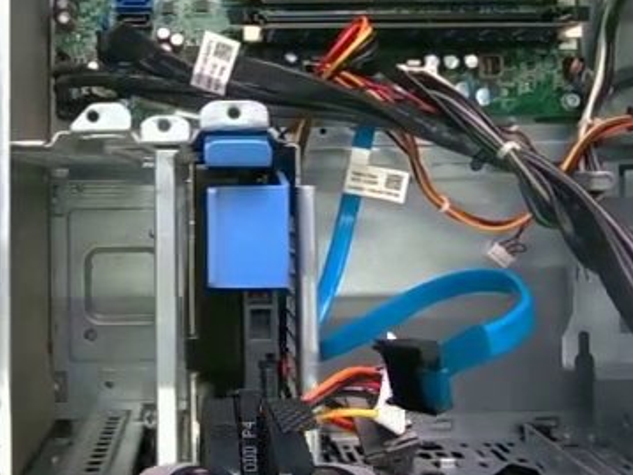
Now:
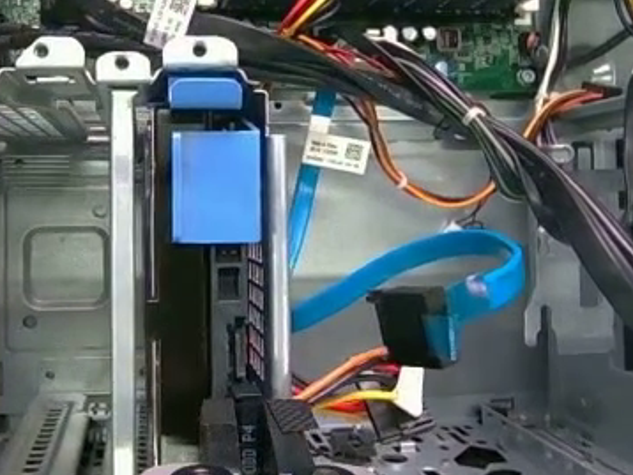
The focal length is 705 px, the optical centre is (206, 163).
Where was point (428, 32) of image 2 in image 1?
[470, 60]
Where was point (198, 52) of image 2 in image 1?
[233, 114]
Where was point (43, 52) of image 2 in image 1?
[95, 117]
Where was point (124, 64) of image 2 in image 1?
[166, 126]
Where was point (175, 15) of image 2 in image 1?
[219, 60]
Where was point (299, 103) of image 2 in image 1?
[344, 129]
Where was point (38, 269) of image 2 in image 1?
[97, 286]
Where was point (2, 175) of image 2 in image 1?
[65, 199]
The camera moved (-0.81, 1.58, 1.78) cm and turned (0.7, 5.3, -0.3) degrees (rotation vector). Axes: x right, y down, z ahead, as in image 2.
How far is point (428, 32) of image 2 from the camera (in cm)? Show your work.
Match in image 1: (470, 60)
Lens distortion: small
Corrected for the turn = (470, 60) rotated by (-0.7, -5.3, 0.3) degrees = (398, 73)
Parallax in y = 73 - 32 = 41 px
Pixels from centre = 73 - 163 = -90 px
Depth = (focal length * move down - pixels from centre * move ahead) / parallax = (705 * 1.58 - (-90) * 1.78) / 41 = (1113.9 - (-160.2)) / 41 = 1274.1 / 41 = 31.1 cm
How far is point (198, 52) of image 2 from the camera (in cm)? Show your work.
Match in image 1: (233, 114)
Lens distortion: small
Corrected for the turn = (233, 114) rotated by (-0.7, -5.3, 0.3) degrees = (168, 123)
Parallax in y = 123 - 52 = 71 px
Pixels from centre = 123 - 163 = -40 px
Depth = (focal length * move down - pixels from centre * move ahead) / parallax = (705 * 1.58 - (-40) * 1.78) / 71 = (1113.9 - (-71.2)) / 71 = 1185.1 / 71 = 16.7 cm
